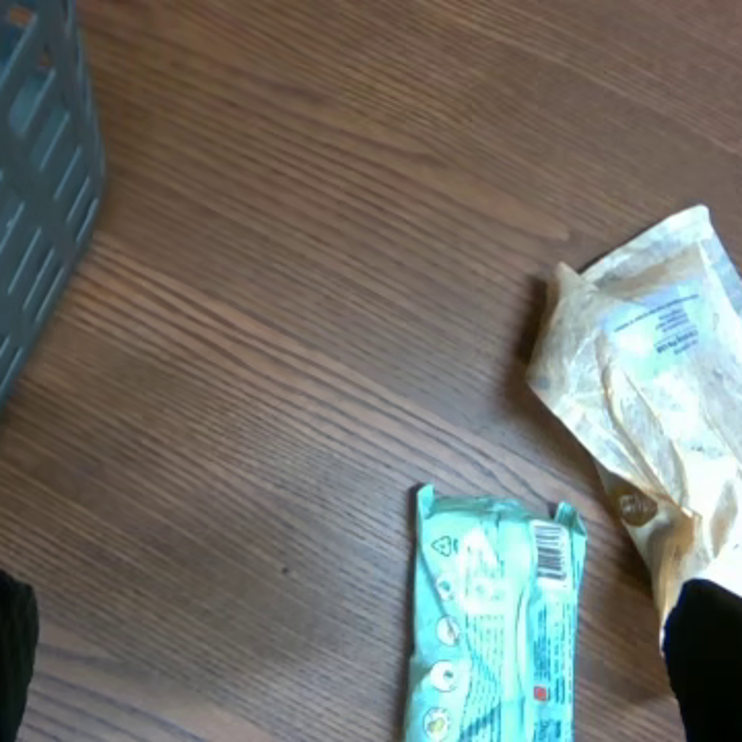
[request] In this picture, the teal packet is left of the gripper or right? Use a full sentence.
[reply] To bring the tool in line with the teal packet, nudge it right.
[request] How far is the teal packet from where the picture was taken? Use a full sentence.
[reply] The picture puts the teal packet at a depth of 29 centimetres.
